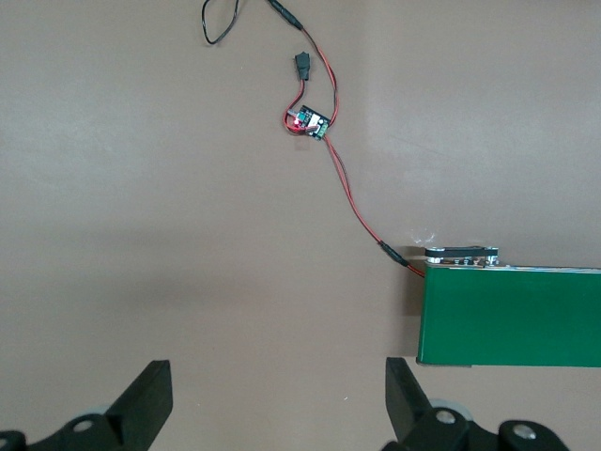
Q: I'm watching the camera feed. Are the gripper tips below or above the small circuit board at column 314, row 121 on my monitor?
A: In the shot, the gripper tips are below the small circuit board at column 314, row 121.
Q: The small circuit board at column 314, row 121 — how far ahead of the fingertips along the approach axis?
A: 0.403 m ahead.
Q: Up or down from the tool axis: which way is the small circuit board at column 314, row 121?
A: The gripper should go up.
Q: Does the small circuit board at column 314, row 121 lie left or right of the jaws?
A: My answer: right.
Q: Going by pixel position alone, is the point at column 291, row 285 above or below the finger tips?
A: In the shot, the point at column 291, row 285 is above the finger tips.
